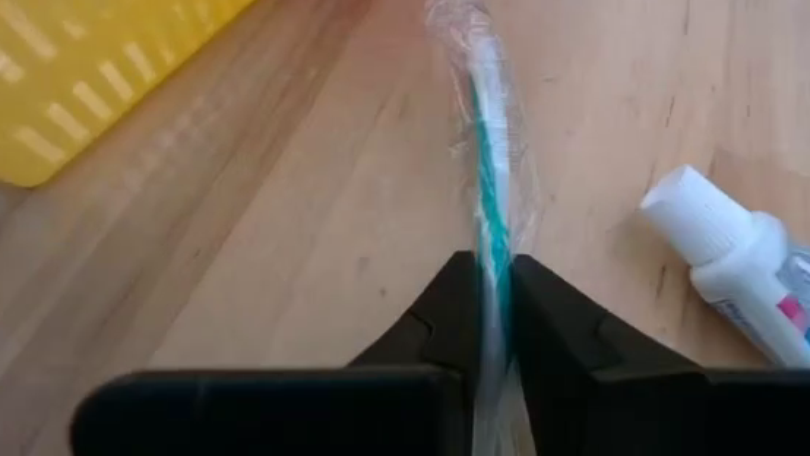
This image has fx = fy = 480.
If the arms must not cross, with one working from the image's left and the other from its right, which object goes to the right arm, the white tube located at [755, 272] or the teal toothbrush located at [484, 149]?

The white tube

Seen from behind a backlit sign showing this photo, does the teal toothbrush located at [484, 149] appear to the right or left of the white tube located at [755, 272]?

Right

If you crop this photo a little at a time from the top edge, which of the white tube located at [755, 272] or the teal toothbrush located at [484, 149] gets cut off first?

The teal toothbrush

